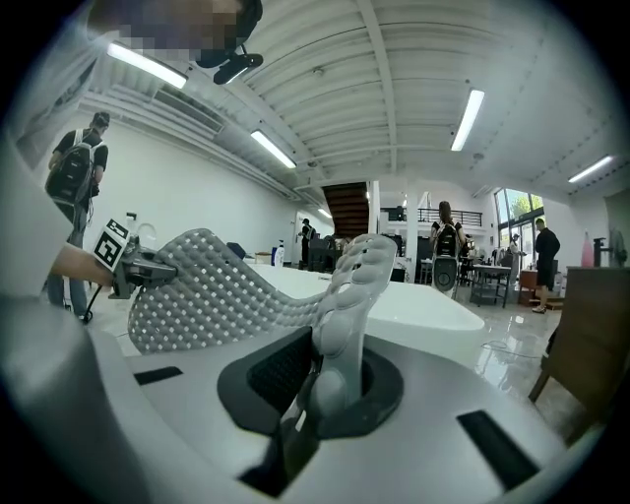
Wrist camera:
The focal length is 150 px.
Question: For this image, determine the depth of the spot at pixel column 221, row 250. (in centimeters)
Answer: 34.8 cm

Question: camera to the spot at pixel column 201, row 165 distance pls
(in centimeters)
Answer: 227.1 cm

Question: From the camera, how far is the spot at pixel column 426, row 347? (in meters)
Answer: 0.254 m

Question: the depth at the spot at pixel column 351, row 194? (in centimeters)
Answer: 405.9 cm

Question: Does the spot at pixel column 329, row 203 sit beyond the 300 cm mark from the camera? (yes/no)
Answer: yes

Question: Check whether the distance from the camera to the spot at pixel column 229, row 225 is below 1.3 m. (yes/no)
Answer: no

